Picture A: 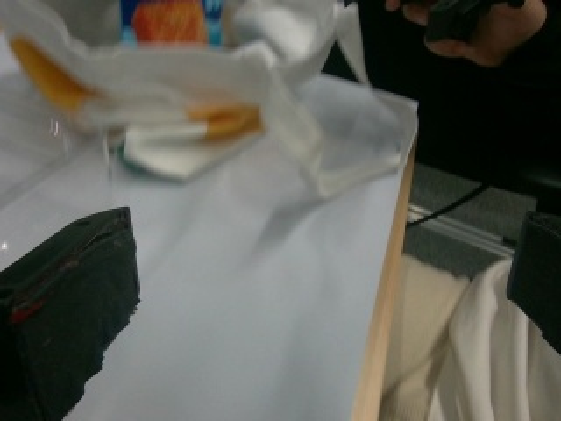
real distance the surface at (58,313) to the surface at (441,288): 36.4 cm
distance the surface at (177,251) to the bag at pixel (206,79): 13.0 cm
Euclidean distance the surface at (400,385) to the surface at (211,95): 26.9 cm
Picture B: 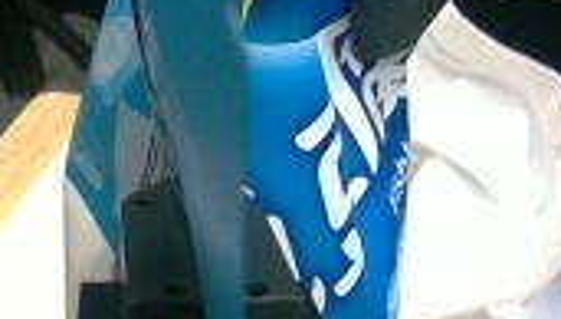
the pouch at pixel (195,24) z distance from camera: 6.2 cm
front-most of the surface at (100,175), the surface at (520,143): The surface at (100,175)
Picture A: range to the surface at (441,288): 36.7 cm
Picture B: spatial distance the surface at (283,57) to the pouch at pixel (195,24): 7.4 cm
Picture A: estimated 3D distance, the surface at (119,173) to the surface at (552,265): 30.0 cm
